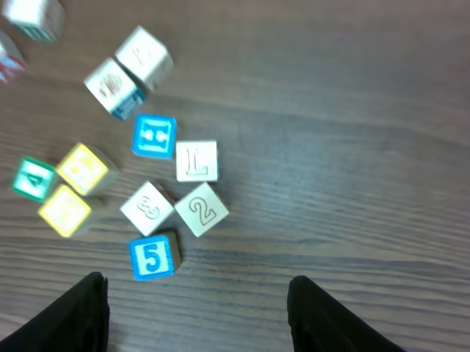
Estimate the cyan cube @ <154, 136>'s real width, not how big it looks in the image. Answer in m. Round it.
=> 0.03 metres.
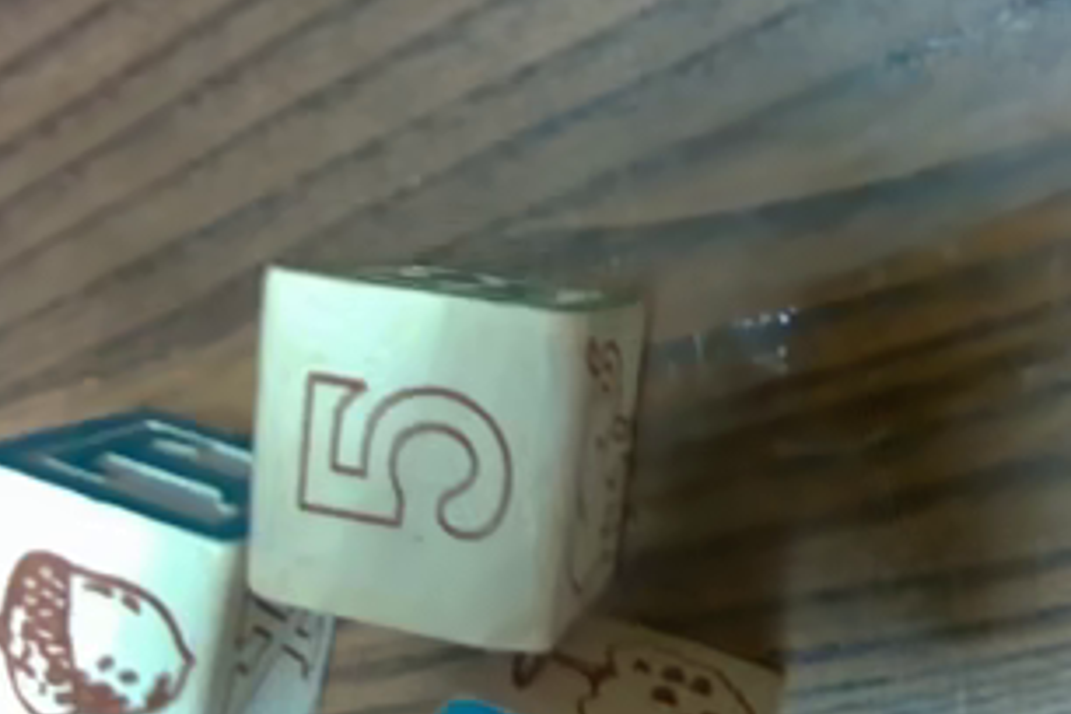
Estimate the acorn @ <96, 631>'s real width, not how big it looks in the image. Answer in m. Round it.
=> 0.02 metres.
